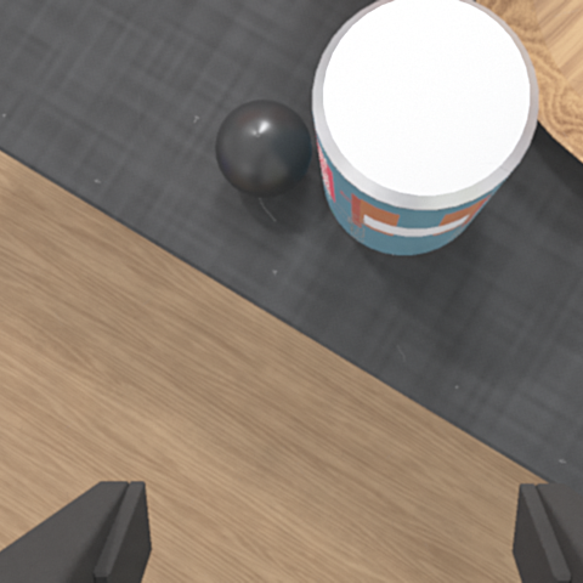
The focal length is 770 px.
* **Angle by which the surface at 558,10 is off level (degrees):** 0°
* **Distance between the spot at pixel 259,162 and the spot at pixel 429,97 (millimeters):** 94 millimetres
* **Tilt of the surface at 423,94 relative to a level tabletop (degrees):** 0°
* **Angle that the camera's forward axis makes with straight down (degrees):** 7°
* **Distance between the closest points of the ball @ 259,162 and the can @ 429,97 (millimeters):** 5 millimetres
